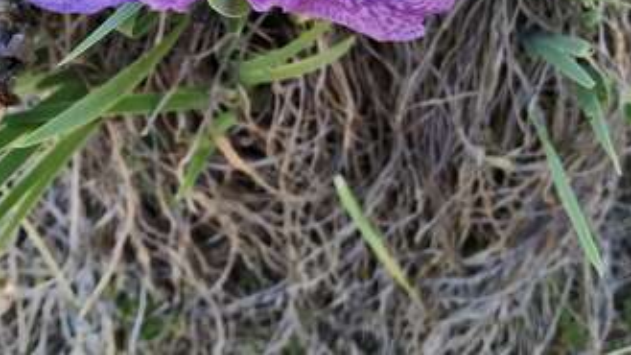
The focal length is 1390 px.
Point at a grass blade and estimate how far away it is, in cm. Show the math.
Pixel: (568, 194)
Edges: (530, 106), (601, 275)
Size in the image = √((601 - 530)² + (275 - 106)²) = 183 px
Physical size ≈ 3.7 cm
Distance from the camera = focal length × physical size / size in the image = 1390 × 3.7 / 183 = 28.1 cm
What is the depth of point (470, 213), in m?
0.322
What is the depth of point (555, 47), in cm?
28.6
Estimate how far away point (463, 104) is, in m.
0.308
